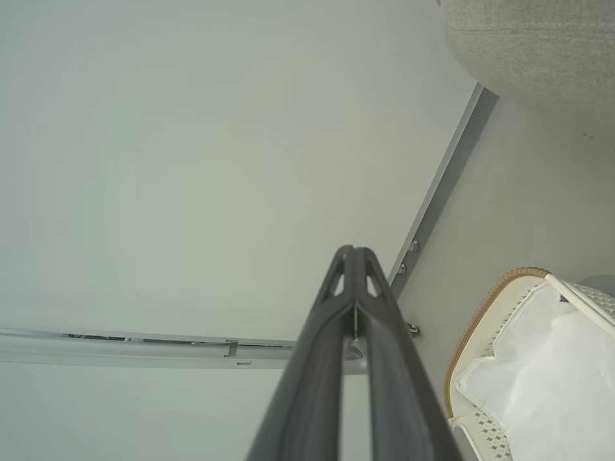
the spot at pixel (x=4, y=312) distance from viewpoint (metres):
0.830
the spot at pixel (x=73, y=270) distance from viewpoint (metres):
0.783
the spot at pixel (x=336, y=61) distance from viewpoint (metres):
0.593
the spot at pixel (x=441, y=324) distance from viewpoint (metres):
0.744
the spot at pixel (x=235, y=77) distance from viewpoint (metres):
0.599
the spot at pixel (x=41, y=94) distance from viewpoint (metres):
0.578
